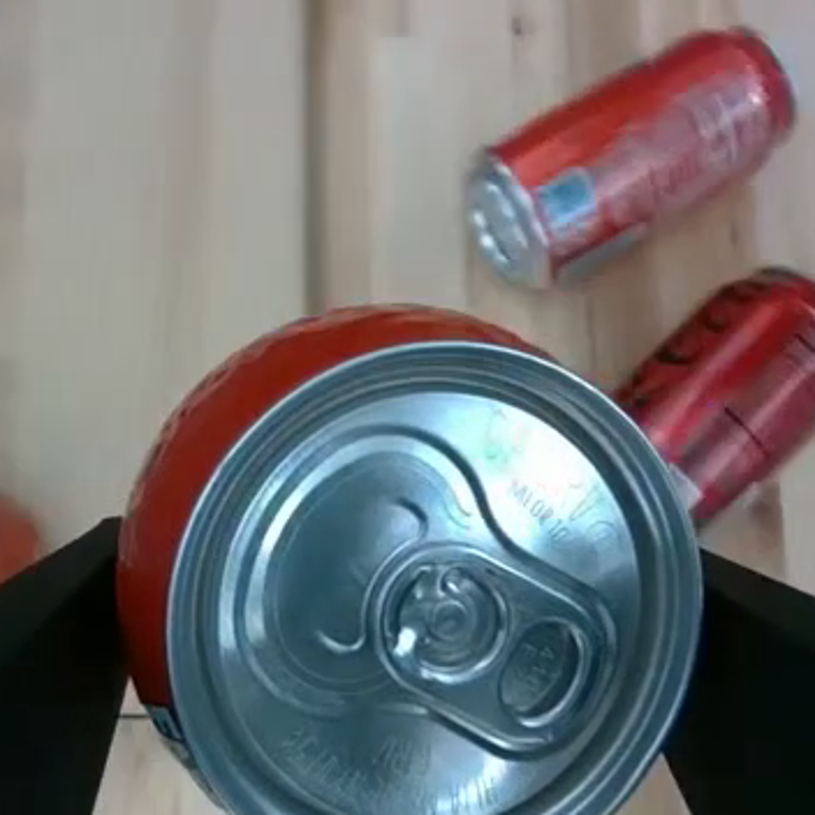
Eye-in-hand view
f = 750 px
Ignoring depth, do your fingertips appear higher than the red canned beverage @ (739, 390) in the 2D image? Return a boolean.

false

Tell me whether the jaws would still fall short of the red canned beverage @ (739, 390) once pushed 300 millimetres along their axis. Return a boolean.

false

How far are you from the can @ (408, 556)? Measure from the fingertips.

about 31 millimetres

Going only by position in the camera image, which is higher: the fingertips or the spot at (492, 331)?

the spot at (492, 331)

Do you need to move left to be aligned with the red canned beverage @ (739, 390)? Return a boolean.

false

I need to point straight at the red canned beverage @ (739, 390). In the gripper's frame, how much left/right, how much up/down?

145 millimetres to the right and 25 millimetres down

